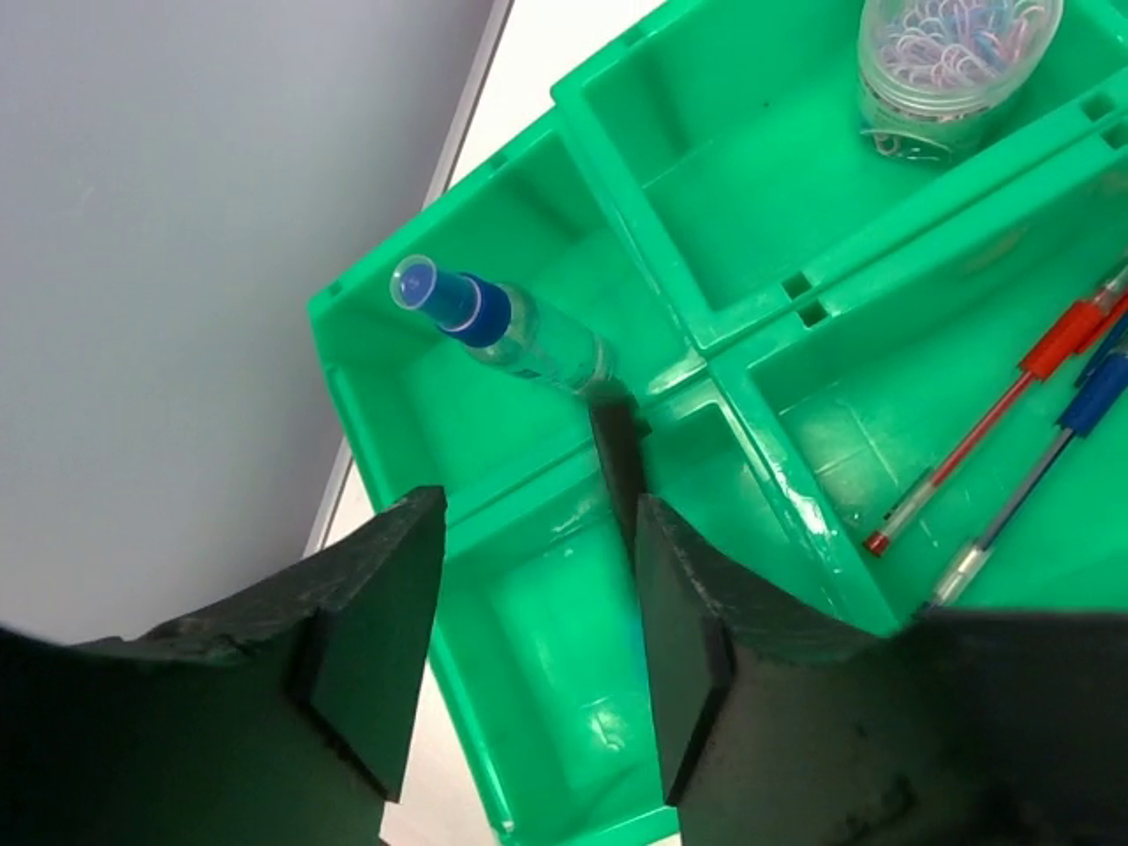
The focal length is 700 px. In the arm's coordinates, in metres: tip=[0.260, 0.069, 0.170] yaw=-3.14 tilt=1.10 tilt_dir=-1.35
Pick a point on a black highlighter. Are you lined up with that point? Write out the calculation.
Black highlighter: at (614, 462)
Going straight down, the gripper lands at: (697, 530)
Error right in the image ≈ -0.005 m
Error up in the image ≈ 0.018 m
Image right, in the arm's axes = (cos(yaw), sin(yaw)) = (cos(-3.14), sin(-3.14)) = (-1.000, -0.002)
Image up, in the arm's axes = (-sin(yaw), cos(yaw)) = (0.002, -1.000)
Move = error right × image right + error up × image up = -0.005 × (-1.000, -0.002) + 0.018 × (0.002, -1.000) = (0.005, -0.018) m
New position = tip + move = (0.260, 0.069) + (0.005, -0.018) = (0.265, 0.051) m
Length of the move = √(0.005² + (-0.018)²) = 0.019 m
Lined up (within 0.02 m)? 0.019 < 0.02, so yes
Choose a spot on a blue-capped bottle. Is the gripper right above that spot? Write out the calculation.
Blue-capped bottle: at (503, 330)
Going straight down, the gripper lands at: (697, 530)
Error right in the image ≈ -0.045 m
Error up in the image ≈ 0.065 m
Image right, in the arm's axes = (cos(yaw), sin(yaw)) = (cos(-3.14), sin(-3.14)) = (-1.000, -0.002)
Image up, in the arm's axes = (-sin(yaw), cos(yaw)) = (0.002, -1.000)
Move = error right × image right + error up × image up = -0.045 × (-1.000, -0.002) + 0.065 × (0.002, -1.000) = (0.045, -0.065) m
New position = tip + move = (0.260, 0.069) + (0.045, -0.065) = (0.305, 0.004) m
Length of the move = √(0.045² + (-0.065)²) = 0.079 m
Lined up (within 0.02 m)? 0.079 ≥ 0.02, so no
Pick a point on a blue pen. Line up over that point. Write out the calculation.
Blue pen: at (1044, 462)
Going straight down, the gripper lands at: (697, 530)
Error right in the image ≈ 0.123 m
Error up in the image ≈ 0.022 m
Image right, in the arm's axes = (cos(yaw), sin(yaw)) = (cos(-3.14), sin(-3.14)) = (-1.000, -0.002)
Image up, in the arm's axes = (-sin(yaw), cos(yaw)) = (0.002, -1.000)
Move = error right × image right + error up × image up = 0.123 × (-1.000, -0.002) + 0.022 × (0.002, -1.000) = (-0.123, -0.022) m
New position = tip + move = (0.260, 0.069) + (-0.123, -0.022) = (0.137, 0.047) m
Length of the move = √((-0.123)² + (-0.022)²) = 0.125 m
Lined up before moving (within 0.02 m)? 0.125 ≥ 0.02, so no
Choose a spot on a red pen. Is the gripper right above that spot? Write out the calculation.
Red pen: at (1047, 351)
Going straight down, the gripper lands at: (697, 530)
Error right in the image ≈ 0.127 m
Error up in the image ≈ 0.060 m
Image right, in the arm's axes = (cos(yaw), sin(yaw)) = (cos(-3.14), sin(-3.14)) = (-1.000, -0.002)
Image up, in the arm's axes = (-sin(yaw), cos(yaw)) = (0.002, -1.000)
Move = error right × image right + error up × image up = 0.127 × (-1.000, -0.002) + 0.060 × (0.002, -1.000) = (-0.127, -0.060) m
New position = tip + move = (0.260, 0.069) + (-0.127, -0.060) = (0.133, 0.009) m
Length of the move = √((-0.127)² + (-0.060)²) = 0.140 m
Lined up (within 0.02 m)? 0.140 ≥ 0.02, so no
